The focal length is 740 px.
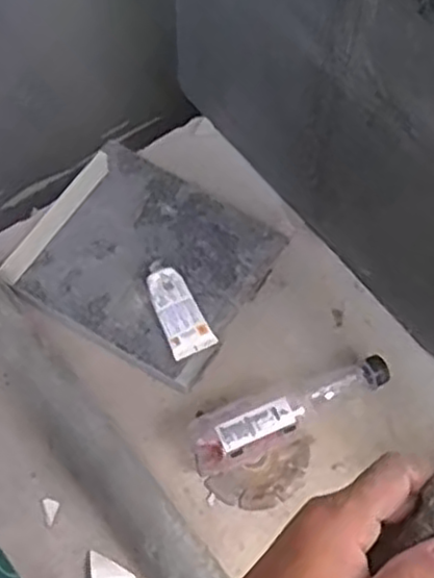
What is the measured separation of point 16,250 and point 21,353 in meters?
0.145

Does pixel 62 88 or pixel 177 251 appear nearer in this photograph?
pixel 177 251

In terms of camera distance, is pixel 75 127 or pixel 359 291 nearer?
pixel 359 291

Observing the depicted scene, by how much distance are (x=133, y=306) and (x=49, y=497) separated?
0.687 ft

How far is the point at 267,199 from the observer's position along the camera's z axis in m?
0.850

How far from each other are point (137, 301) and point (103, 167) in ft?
0.578

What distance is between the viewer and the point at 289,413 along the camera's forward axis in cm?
67.7

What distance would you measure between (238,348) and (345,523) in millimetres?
467

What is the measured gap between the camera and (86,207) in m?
0.831

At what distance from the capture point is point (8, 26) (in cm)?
98.9

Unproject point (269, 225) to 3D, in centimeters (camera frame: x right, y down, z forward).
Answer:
(5.6, -6.8, 82.2)

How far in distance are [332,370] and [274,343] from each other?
74 mm

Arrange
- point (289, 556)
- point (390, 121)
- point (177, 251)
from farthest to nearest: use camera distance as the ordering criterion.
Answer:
point (177, 251) > point (390, 121) > point (289, 556)

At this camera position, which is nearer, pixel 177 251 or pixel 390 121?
pixel 390 121

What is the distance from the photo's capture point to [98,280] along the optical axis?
783 mm

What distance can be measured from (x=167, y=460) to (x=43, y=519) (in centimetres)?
12.8

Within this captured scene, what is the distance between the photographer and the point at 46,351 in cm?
69.5

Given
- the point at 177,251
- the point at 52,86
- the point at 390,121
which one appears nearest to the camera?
the point at 390,121

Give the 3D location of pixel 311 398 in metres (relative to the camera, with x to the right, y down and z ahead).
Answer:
(0.089, 0.103, 0.696)

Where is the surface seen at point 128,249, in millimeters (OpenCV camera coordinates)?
(-94, -41, 802)

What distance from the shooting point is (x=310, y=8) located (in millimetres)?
640

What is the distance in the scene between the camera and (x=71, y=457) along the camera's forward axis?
26.55 inches

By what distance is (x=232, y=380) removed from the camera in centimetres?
75.0
